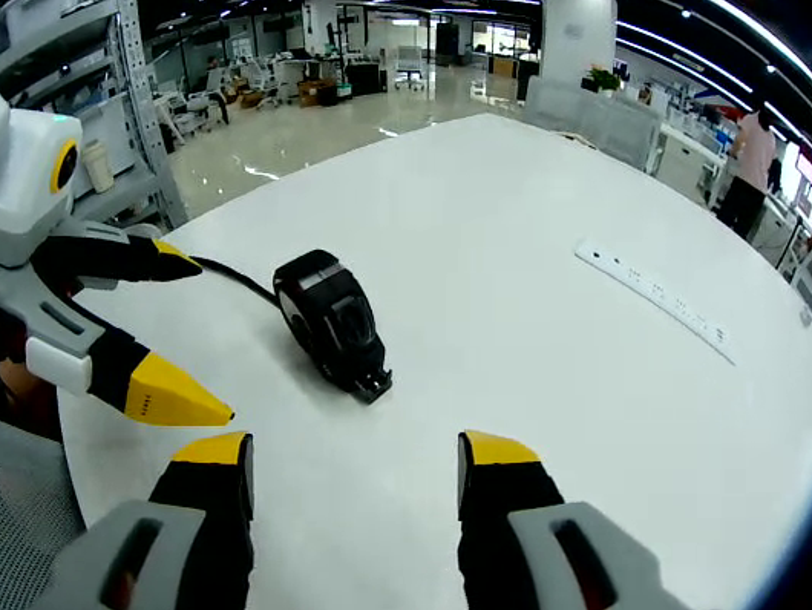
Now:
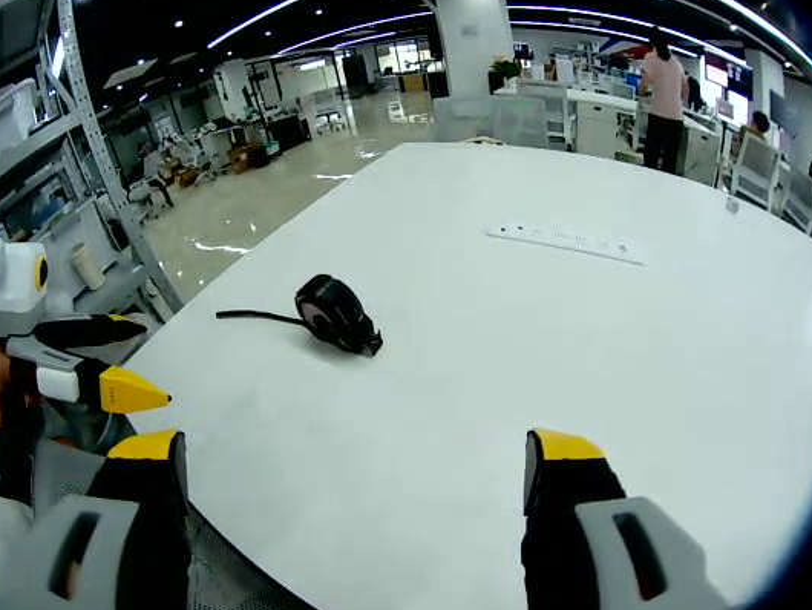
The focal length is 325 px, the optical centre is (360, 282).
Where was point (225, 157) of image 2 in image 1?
[294, 87]
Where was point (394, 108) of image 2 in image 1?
[477, 85]
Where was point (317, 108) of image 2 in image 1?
[400, 63]
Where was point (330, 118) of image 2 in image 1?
[410, 76]
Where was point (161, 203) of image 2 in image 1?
[217, 118]
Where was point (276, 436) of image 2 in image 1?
hidden
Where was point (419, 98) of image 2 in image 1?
[504, 83]
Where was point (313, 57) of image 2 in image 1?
[407, 14]
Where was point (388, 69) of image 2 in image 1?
[480, 47]
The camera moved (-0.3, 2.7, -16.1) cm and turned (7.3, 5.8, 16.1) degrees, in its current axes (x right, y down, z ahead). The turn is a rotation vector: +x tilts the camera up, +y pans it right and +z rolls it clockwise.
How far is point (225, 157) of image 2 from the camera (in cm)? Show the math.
Match in image 1: (294, 87)
Lens distortion: too large to triangulate
Depth ≈ 460.9 cm
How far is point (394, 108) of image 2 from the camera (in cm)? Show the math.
Match in image 1: (477, 85)
Lens distortion: too large to triangulate
Depth ≈ 496.6 cm
